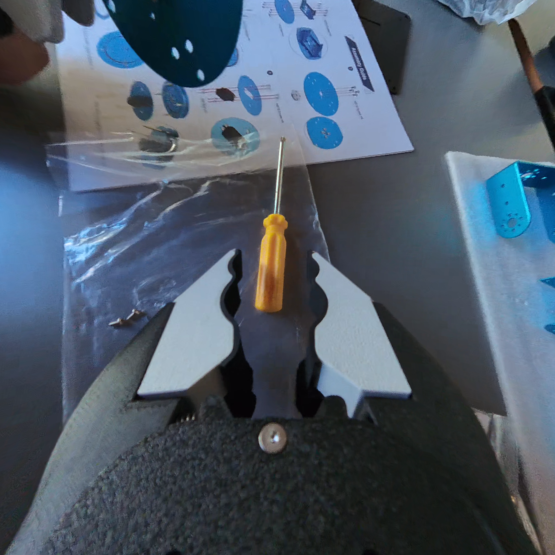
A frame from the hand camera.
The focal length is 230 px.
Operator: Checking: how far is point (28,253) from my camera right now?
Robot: Close to 14.6 centimetres.
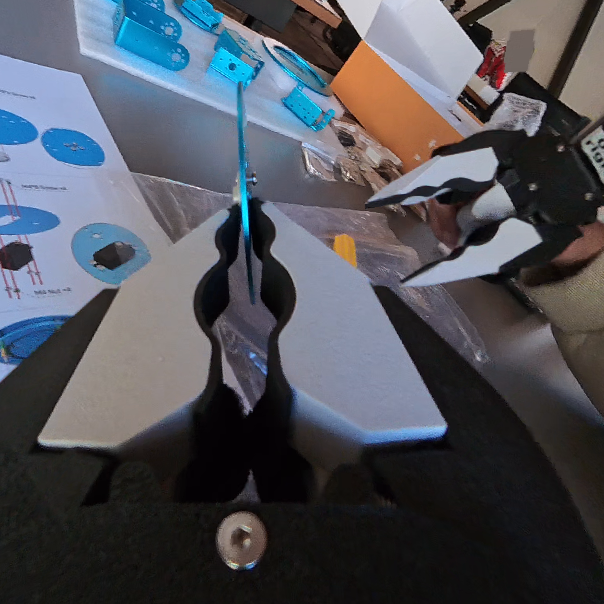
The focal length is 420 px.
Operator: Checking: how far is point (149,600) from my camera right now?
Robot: Close to 4.8 centimetres.
